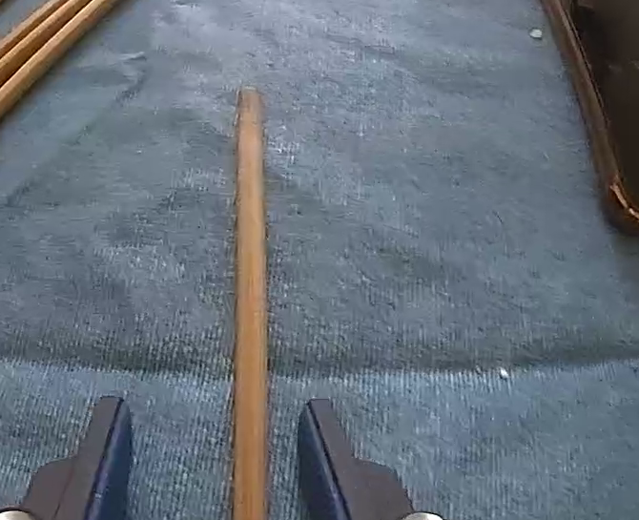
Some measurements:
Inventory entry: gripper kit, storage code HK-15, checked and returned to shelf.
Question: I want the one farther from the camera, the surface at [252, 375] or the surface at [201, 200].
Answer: The surface at [201, 200]

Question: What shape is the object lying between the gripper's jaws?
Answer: It is long, thin and straight, like a stick.

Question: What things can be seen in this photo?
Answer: Wooden sticks, a blue-grey cloth, a dark brown container and gripper jaws

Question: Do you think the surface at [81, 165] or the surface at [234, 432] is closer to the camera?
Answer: The surface at [234, 432]

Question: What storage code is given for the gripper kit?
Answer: The storage code for the gripper kit is HK-15.

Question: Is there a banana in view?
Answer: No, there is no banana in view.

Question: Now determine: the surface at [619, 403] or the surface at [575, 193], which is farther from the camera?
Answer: The surface at [575, 193]

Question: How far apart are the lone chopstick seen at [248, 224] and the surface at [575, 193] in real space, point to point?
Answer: 10.2 centimeters

